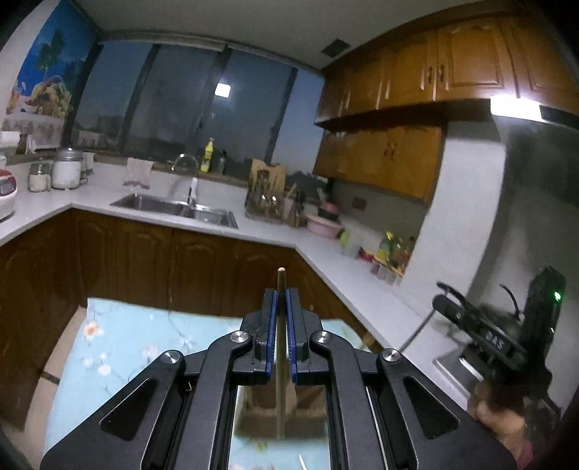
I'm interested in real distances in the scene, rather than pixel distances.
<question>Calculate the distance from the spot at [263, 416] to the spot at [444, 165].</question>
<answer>108.8 centimeters.</answer>
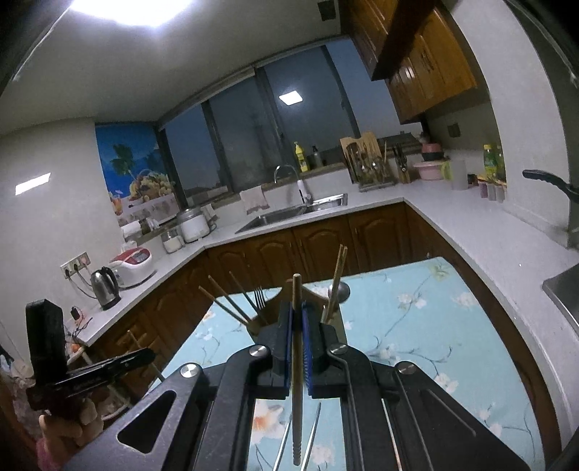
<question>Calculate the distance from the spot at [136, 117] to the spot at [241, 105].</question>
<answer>117.3 centimeters.</answer>
